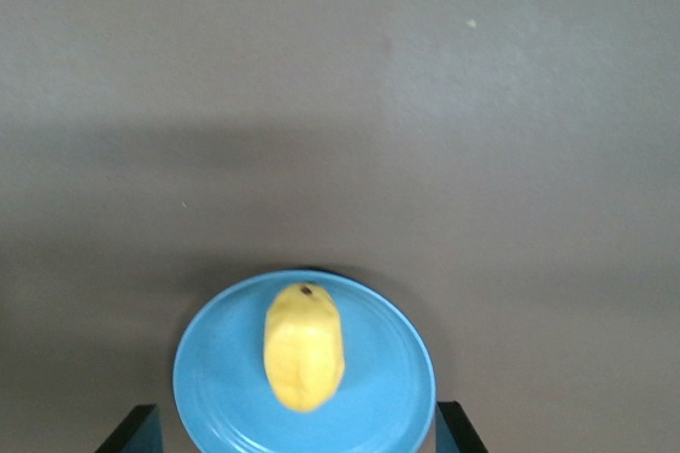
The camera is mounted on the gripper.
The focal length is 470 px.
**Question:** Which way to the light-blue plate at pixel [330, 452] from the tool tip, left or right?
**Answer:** right

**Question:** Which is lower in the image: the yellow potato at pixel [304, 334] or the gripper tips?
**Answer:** the gripper tips

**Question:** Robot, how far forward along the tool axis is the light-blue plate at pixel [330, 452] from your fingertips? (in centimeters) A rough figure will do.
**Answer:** 20

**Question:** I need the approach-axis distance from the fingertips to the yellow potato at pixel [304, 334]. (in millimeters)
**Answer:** 129

